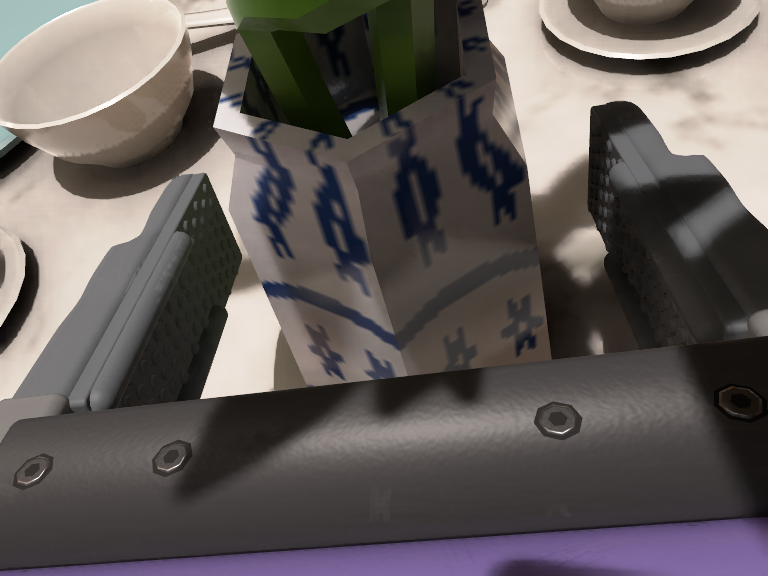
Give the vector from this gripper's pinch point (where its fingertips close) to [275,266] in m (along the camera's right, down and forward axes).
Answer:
(-0.026, 0.021, -0.033)

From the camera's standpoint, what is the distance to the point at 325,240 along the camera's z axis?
0.329ft

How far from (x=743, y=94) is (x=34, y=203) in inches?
12.45

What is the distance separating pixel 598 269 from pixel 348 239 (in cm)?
12.8

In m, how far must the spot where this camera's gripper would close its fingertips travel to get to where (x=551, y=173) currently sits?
0.10

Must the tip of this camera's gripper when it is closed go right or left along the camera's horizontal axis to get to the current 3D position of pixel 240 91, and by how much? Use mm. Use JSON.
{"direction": "left", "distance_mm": 29}

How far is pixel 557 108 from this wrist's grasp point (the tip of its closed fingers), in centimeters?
12.8

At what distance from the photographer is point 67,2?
0.38 metres

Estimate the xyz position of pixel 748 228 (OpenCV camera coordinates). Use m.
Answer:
(0.057, -0.009, 0.092)

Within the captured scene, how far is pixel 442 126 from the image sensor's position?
0.09m

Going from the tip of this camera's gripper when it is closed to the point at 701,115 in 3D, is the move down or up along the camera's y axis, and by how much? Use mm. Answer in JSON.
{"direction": "up", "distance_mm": 42}

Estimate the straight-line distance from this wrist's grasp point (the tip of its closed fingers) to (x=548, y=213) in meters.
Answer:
0.09

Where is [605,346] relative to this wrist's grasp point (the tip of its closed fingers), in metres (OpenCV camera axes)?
(0.065, 0.044, 0.030)

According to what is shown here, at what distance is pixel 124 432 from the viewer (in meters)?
0.07

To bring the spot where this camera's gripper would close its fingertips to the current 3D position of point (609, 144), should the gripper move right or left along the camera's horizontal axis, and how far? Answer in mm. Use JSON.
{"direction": "right", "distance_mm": 43}

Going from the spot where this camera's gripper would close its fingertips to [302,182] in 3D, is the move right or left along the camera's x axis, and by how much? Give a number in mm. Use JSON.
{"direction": "left", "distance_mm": 18}

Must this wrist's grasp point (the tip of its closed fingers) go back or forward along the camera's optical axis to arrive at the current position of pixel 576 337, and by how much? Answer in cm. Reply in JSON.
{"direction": "forward", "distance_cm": 3.4}

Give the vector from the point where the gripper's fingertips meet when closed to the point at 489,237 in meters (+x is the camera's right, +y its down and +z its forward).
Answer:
(0.016, 0.016, -0.043)

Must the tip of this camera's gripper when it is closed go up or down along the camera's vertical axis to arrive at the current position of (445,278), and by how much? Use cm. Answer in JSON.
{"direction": "down", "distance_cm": 2.4}
